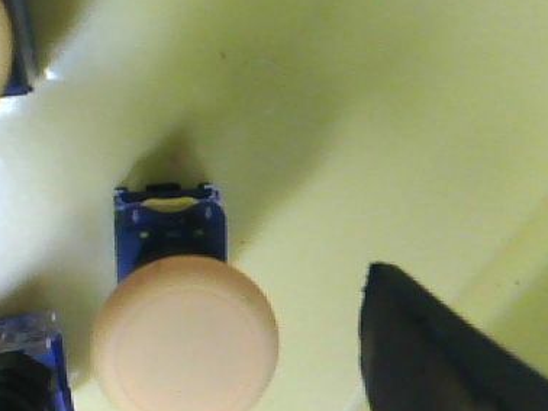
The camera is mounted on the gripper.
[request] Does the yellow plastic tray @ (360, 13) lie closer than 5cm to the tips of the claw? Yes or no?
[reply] no
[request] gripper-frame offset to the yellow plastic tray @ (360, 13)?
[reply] right by 4.9cm, then up by 2.9cm, then forward by 10.8cm
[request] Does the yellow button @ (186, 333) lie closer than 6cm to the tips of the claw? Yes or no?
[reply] yes
